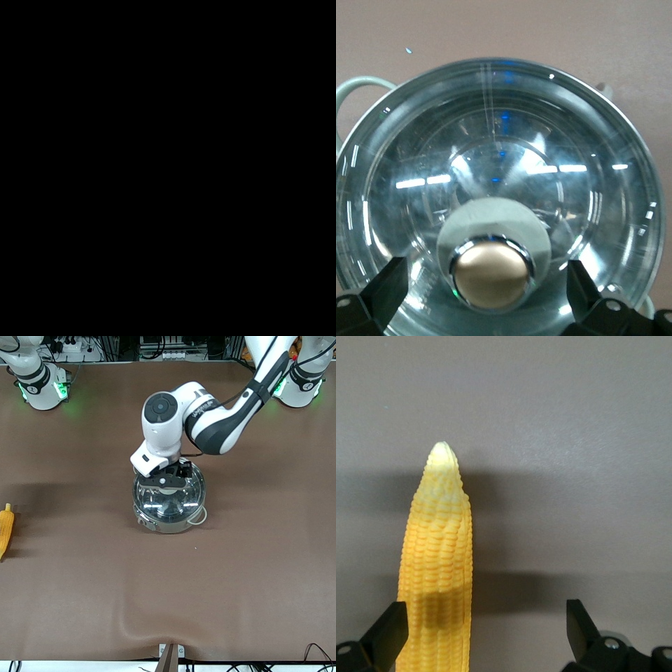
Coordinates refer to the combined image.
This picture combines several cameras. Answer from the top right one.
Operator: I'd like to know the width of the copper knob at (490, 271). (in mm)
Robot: 36 millimeters
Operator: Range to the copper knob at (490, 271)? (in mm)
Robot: 136 millimeters
